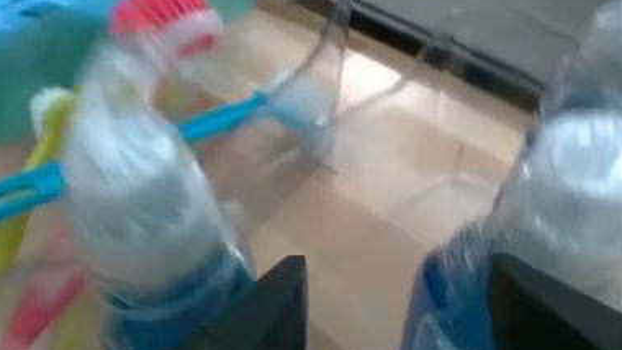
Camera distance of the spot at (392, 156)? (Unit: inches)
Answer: 13 in
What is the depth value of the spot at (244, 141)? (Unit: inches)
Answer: 14 in
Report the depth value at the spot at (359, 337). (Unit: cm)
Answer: 26 cm
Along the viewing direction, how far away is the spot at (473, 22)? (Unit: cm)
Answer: 195 cm
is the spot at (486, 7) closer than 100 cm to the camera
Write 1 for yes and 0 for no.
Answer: 0
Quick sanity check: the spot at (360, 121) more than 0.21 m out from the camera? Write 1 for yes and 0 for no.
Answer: 1
